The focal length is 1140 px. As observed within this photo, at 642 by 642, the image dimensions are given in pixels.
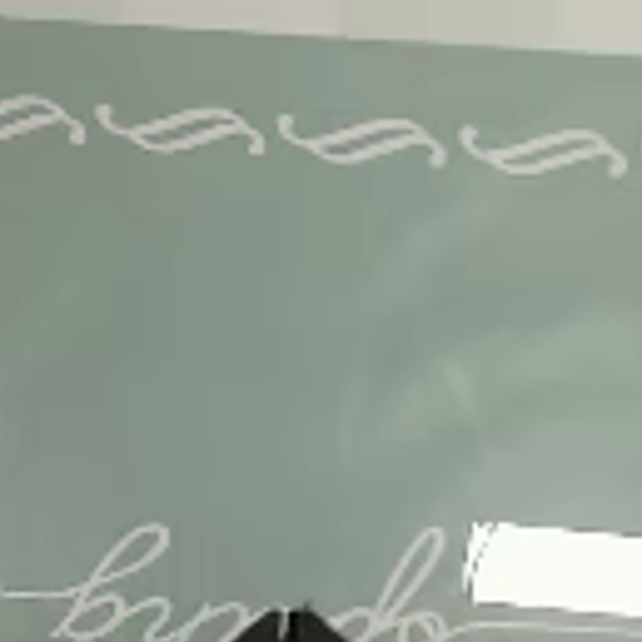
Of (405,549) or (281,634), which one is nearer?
(281,634)

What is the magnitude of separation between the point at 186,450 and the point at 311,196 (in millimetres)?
71

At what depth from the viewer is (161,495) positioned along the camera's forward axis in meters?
0.281

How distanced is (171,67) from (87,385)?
0.078 metres

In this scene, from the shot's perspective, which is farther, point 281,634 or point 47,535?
point 47,535

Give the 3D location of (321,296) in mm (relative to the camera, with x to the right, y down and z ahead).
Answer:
(0, -6, 260)

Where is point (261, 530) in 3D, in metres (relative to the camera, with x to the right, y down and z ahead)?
(-0.015, 0.053, 0.285)

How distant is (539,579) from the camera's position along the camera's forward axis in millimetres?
291

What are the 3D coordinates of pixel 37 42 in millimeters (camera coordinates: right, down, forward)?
(-58, -57, 236)

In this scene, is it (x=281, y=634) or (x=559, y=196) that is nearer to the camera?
(x=281, y=634)

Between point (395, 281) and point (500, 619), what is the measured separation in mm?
99

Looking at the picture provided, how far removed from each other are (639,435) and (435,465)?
4.9 centimetres

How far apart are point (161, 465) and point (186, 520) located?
0.017m

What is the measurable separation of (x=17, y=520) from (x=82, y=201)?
0.287 feet

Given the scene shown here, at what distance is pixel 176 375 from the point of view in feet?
0.879

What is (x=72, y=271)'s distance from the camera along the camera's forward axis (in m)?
0.257

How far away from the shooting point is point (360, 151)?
0.810ft

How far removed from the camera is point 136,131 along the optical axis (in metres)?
0.244

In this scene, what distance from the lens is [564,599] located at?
0.962 ft

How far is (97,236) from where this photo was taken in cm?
25.4

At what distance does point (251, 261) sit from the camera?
0.257 metres
